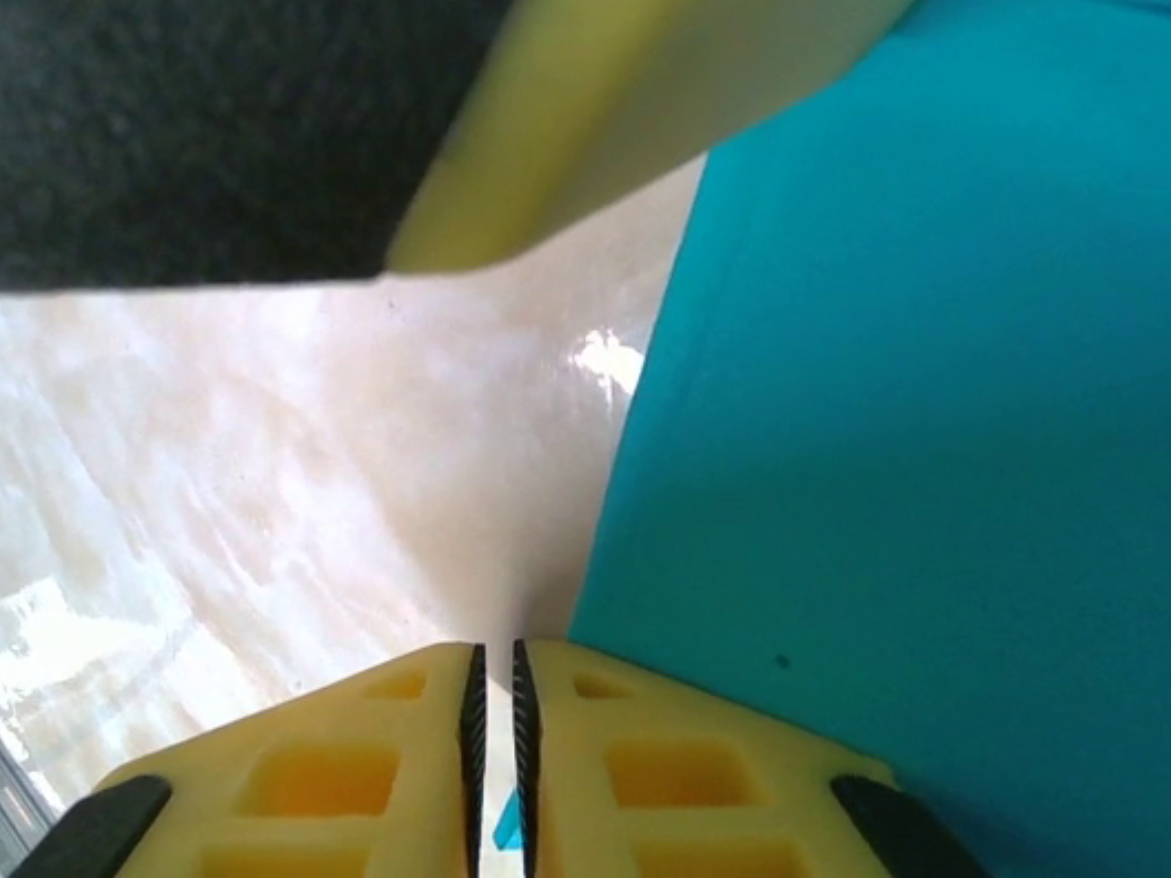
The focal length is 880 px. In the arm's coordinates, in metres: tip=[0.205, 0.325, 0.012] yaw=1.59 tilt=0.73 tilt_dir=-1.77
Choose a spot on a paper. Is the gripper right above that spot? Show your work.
Paper: at (897, 480)
Where the gripper would land: (519, 672)
Error right in the picture ≈ 0.036 m
Error up in the picture ≈ 0.034 m
Picture right, in the arm's axes = (cos(yaw), sin(yaw)) = (cos(1.59), sin(1.59)) = (-0.019, 1.000)
Picture up, in the arm's axes = (-sin(yaw), cos(yaw)) = (-1.000, -0.019)
Move = error right * picture right + error up * picture up = 0.036 * (-0.019, 1.000) + 0.034 * (-1.000, -0.019) = (-0.035, 0.035) m
New position = tip + move = (0.205, 0.325) + (-0.035, 0.035) = (0.170, 0.360) m
Length of the move = sqrt((-0.035)^2 + 0.035^2) = 0.049 m
Lined up (within 0.02 m)? 0.049 >= 0.02, so no
